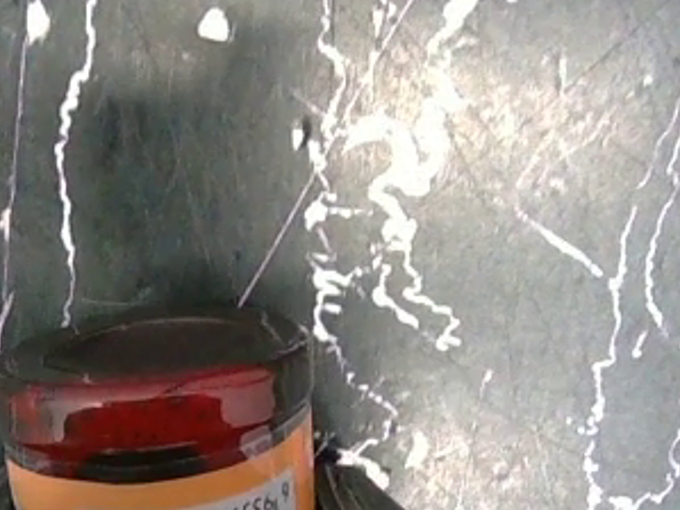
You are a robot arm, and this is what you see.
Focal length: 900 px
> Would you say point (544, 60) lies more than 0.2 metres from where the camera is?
No
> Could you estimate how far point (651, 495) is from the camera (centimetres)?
Approximately 15.7 centimetres
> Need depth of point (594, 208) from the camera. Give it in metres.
Approximately 0.149 metres
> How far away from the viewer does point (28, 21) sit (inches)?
Approximately 5.3 inches
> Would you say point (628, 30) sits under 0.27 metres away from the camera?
Yes
